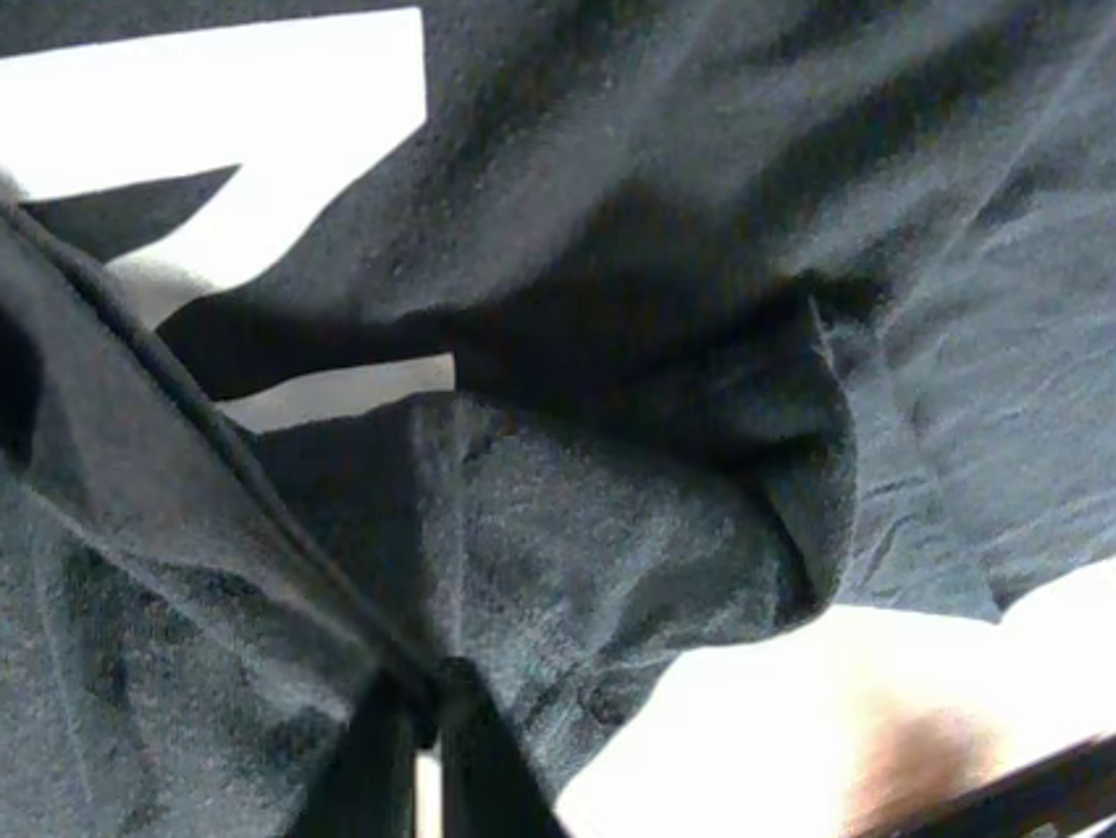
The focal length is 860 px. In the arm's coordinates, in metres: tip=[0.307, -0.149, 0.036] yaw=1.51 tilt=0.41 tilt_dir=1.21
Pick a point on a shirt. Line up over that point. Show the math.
Shirt: at (647, 531)
Where the gripper would land: (342, 524)
Gap right in the picture ≈ 0.047 m
Gap up in the picture ≈ -0.010 m
Picture right, in the arm's axes = (cos(yaw), sin(yaw)) = (cos(1.51), sin(1.51)) = (0.061, 0.998)
Picture up, in the arm's axes = (-sin(yaw), cos(yaw)) = (-0.998, 0.061)
Move = gap right × picture right + gap up × picture up = 0.047 × (0.061, 0.998) + (-0.010) × (-0.998, 0.061) = (0.013, 0.046) m
Goal = tip + move = (0.307, -0.149) + (0.013, 0.046) = (0.320, -0.103) m
Length of the move = √(0.013² + 0.046²) = 0.048 m
Lined up to begin with (within 0.02 m)? 0.048 ≥ 0.02, so no
